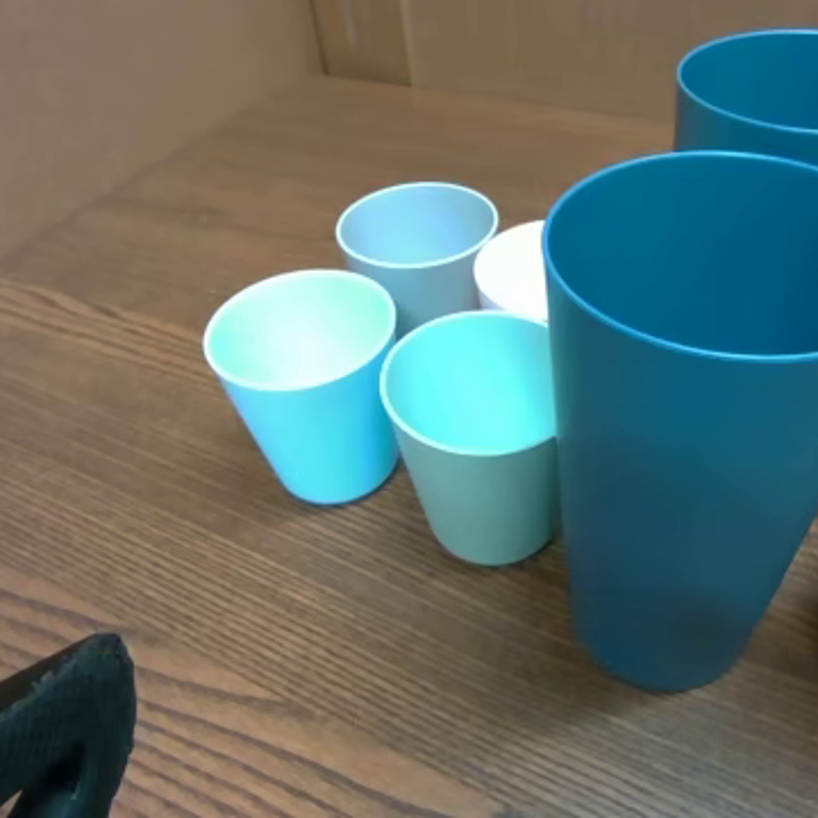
How far left/right must the TCP travel to sit in line with the dark blue cup at (741,271)? Give it in millimetres. Say it as you would aloud.
Answer:
seventy-three millimetres to the right
How big is the sideways gap from the hand to the light blue cup at (303,330), and which way? Give it in millimetres. Say it as you would aloud.
Answer:
eighty-nine millimetres to the left
Tell me which way, left or right, the TCP should go for the pale blue cup at (414,230).
Answer:
left
The light blue cup at (303,330) — how far ahead of the fingertips along the approach axis? Give it in millimetres. Say it as you would aloud.
Answer:
two hundred forty-two millimetres
In the direction the gripper is pointing, how far off is the dark blue cup at (741,271)? Give it in millimetres. Say it as you would aloud.
Answer:
one hundred forty-eight millimetres
